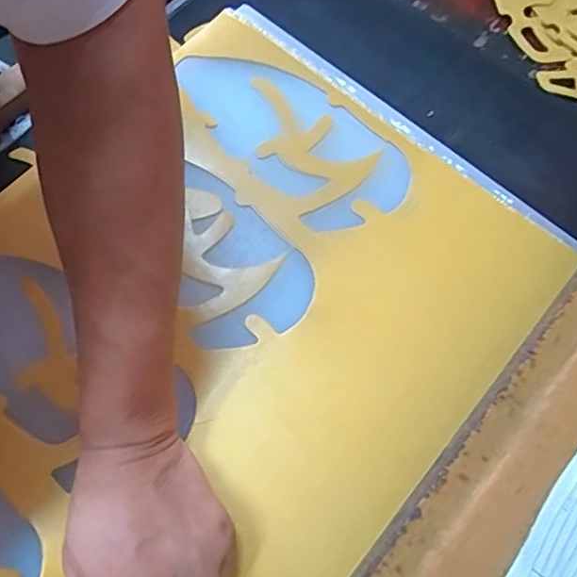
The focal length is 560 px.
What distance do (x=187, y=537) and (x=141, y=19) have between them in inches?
10.75

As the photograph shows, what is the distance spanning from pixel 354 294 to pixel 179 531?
8.45 inches

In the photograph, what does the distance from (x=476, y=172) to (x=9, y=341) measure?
0.39 m

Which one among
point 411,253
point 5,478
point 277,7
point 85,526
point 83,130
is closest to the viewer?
point 83,130

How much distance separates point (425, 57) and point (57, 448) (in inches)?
18.84

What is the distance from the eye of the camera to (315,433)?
1.338 ft

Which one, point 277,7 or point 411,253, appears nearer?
point 411,253

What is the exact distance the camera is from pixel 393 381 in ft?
1.45

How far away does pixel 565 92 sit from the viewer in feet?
1.81

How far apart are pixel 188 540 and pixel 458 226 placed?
31.0cm

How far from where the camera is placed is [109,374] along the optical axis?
311 millimetres

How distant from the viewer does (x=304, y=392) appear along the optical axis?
1.351ft

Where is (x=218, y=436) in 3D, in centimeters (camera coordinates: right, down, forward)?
(-4.9, 10.0, 38.4)

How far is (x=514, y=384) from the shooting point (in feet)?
1.18

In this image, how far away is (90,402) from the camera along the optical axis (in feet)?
1.06

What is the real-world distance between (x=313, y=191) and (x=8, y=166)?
0.886ft

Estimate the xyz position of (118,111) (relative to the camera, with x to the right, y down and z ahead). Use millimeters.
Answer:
(-79, -81, 249)

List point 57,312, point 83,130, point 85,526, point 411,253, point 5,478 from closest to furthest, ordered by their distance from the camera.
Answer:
point 83,130
point 85,526
point 5,478
point 57,312
point 411,253

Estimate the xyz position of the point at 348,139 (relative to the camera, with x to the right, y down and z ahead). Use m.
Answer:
(0.048, -0.126, 0.476)

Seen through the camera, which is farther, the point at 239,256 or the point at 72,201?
the point at 239,256

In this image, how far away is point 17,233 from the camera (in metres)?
0.46

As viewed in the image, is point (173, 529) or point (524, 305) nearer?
point (173, 529)

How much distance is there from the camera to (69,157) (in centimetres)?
26.5
